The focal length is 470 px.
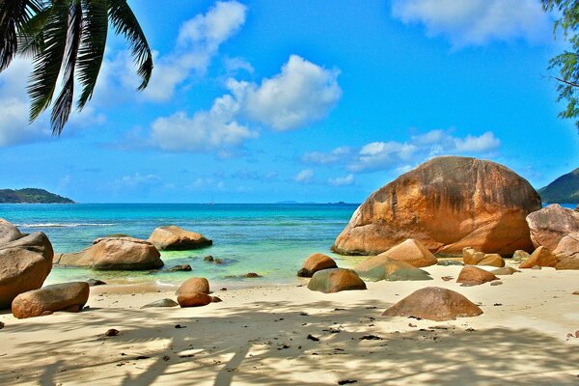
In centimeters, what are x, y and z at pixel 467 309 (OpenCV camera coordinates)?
(237, 155, 625)

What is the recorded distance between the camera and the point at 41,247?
8.91m

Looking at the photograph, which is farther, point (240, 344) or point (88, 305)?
point (88, 305)

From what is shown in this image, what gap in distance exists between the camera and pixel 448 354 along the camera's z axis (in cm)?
452

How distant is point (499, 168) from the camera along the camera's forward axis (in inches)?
661

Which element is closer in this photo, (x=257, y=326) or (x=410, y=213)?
(x=257, y=326)

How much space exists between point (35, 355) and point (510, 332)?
17.0 ft

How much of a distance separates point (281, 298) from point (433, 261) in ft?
20.6

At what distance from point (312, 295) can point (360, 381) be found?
5083mm

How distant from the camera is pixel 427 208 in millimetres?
16859

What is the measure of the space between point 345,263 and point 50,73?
10.4 metres

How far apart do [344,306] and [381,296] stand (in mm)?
1171

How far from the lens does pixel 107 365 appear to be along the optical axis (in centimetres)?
449

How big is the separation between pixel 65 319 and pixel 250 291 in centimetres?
403

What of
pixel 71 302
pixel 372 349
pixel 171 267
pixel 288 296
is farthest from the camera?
pixel 171 267

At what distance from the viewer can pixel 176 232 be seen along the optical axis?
20.8 meters

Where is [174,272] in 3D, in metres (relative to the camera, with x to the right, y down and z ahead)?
(-3.46, 2.39, 14.06)

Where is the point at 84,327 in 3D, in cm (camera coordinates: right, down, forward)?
(-274, 180, 627)

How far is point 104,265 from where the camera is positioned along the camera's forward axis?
14.8m

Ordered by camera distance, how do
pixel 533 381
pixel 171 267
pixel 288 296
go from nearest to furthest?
pixel 533 381 → pixel 288 296 → pixel 171 267

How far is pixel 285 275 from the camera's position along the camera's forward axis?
12953 millimetres

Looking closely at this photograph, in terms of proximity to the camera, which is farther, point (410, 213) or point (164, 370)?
point (410, 213)

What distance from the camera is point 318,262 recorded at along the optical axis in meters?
12.5
